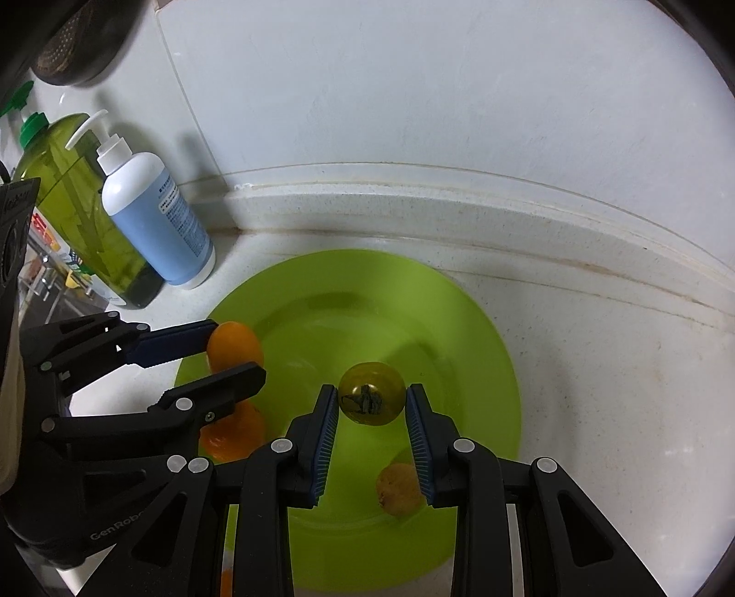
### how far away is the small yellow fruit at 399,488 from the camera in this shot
11.5cm.

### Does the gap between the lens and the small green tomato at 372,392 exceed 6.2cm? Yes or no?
Yes.

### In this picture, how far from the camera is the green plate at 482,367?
15.2cm.

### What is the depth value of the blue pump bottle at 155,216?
15.6cm.

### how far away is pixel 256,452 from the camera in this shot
7.3cm.

